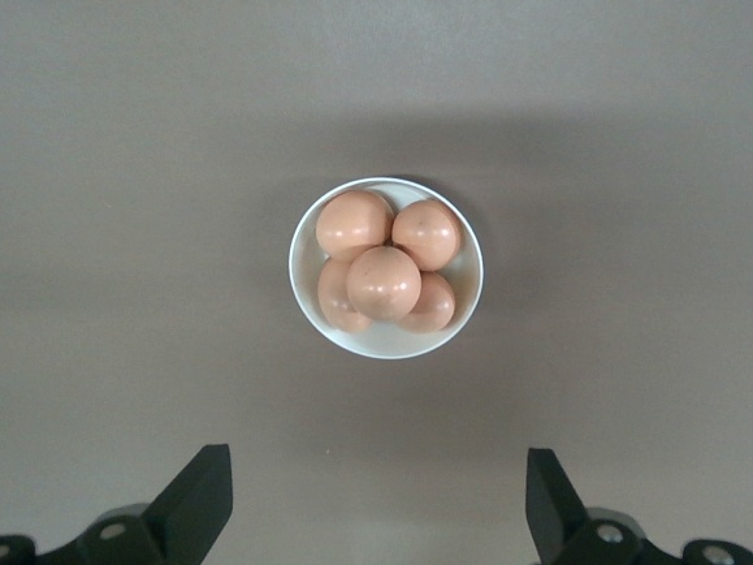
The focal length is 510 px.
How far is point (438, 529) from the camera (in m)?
0.446
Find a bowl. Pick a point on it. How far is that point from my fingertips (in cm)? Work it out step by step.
Where the fingertips would meet: at (384, 460), depth ≈ 16.4 cm
Bowl: at (306, 242), depth ≈ 31.8 cm
Ahead = object depth - fingertip depth = 31.8 - 16.4 = 15.4 cm
Right of the fingertips ≈ -6.0 cm
Down from the fingertips ≈ -8.1 cm
Straight-line distance = √(ahead² + right² + down²) = √(15.4² + (-6.0)² + (-8.1)²) = 18.4 cm
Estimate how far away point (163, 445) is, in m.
0.430
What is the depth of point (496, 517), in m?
0.437
